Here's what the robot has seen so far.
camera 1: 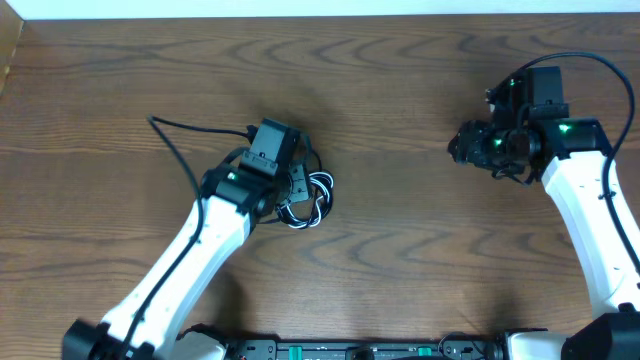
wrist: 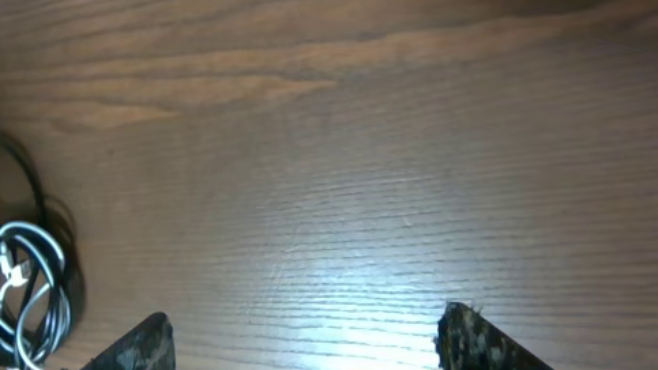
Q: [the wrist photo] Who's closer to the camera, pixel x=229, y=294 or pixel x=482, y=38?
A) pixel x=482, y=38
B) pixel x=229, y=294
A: A)
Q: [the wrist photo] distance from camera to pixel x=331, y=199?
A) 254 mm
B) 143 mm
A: A)
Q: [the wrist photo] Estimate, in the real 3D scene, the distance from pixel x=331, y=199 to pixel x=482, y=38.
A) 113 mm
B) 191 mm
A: A)
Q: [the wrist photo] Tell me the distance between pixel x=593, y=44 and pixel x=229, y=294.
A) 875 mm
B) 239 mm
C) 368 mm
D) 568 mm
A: B)
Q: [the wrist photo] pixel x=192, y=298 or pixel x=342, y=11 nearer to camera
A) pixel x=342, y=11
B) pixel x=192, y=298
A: A)
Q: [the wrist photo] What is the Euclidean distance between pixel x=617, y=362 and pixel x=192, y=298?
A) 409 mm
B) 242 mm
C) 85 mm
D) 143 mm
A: B)
